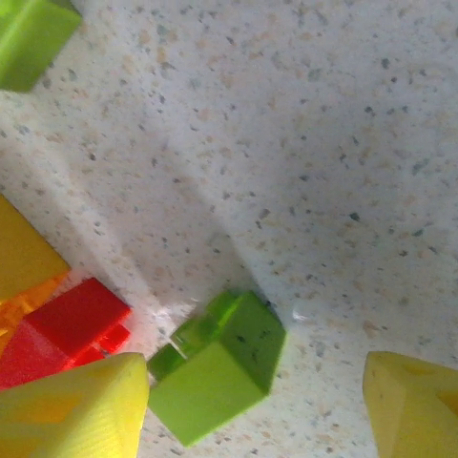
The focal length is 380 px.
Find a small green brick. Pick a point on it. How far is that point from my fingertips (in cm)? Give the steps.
Where the fingertips would meet: at (255, 371), depth ~ 9.3 cm
Small green brick: at (219, 372), depth ~ 9.5 cm
Forward = object depth - fingertip depth = 9.5 - 9.3 = 0.2 cm
Right of the fingertips ~ -0.9 cm
Down from the fingertips ~ 0.1 cm
Distance = sqrt(forward**2 + right**2 + down**2) = sqrt(0.2**2 + (-0.9)**2 + 0.1**2) = 0.9 cm
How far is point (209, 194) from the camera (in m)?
0.114
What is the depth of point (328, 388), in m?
0.120
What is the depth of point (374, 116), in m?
0.098
